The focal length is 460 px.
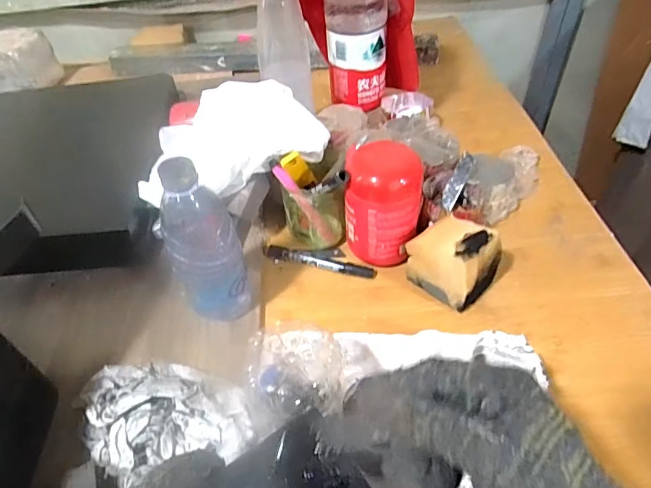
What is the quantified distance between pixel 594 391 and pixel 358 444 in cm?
29.9

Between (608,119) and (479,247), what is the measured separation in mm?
948

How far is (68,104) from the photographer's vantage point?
706 mm

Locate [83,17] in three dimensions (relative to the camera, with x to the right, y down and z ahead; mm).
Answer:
(-540, -505, 989)

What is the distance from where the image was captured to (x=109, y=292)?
0.537m

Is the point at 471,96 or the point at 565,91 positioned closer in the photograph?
the point at 471,96

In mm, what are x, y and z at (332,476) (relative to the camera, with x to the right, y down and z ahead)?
(3, 123, 241)

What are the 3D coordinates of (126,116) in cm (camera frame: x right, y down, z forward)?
(-34.2, -21.9, 76.6)

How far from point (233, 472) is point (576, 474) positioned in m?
0.166

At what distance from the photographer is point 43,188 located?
2.294ft

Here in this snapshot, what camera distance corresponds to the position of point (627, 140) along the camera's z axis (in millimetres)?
1127

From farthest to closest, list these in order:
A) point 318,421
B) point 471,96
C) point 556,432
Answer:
point 471,96 > point 318,421 > point 556,432

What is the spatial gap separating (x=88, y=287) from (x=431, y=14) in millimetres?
926

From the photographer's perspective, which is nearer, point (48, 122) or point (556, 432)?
point (556, 432)

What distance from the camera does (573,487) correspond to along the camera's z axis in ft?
0.701

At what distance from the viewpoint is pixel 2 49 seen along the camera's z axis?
2.773 feet

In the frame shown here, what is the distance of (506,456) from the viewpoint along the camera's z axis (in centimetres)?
21.9

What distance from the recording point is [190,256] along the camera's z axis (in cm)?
41.9

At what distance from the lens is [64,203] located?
0.724 meters

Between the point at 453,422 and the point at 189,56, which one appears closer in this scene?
the point at 453,422

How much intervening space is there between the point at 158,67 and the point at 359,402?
86.9cm

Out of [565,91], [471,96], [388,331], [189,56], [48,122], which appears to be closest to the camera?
[388,331]

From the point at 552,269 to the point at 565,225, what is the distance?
0.278ft
